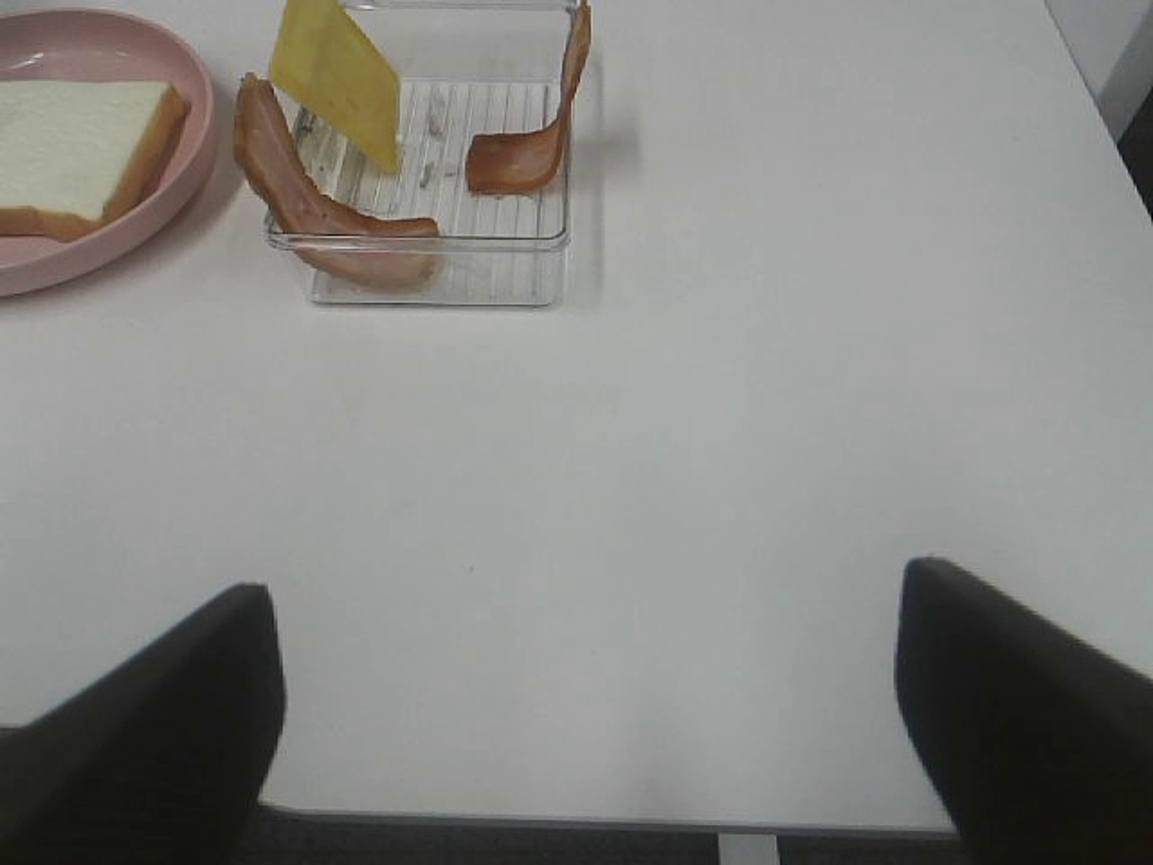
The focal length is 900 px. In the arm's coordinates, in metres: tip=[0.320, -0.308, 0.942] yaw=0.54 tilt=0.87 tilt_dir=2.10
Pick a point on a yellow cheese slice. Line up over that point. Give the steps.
Yellow cheese slice: pixel (326, 63)
Spot straight below the gripper: (558, 794)
Error right in the image ~ -0.115 m
Error up in the image ~ 0.335 m
Image right, in the arm's axes = (cos(yaw), sin(yaw)) = (cos(0.54), sin(0.54)) = (0.858, 0.514)
Image up, in the arm's axes = (-sin(yaw), cos(yaw)) = (-0.514, 0.858)
Move = error right * image right + error up * image up = -0.115 * (0.858, 0.514) + 0.335 * (-0.514, 0.858) = (-0.271, 0.228) m
Target = tip + move = (0.320, -0.308) + (-0.271, 0.228) = (0.049, -0.080) m
Distance to move = sqrt((-0.271)**2 + 0.228**2) = 0.354 m
Lined up before moving (within 0.02 m)? 0.354 >= 0.02, so no
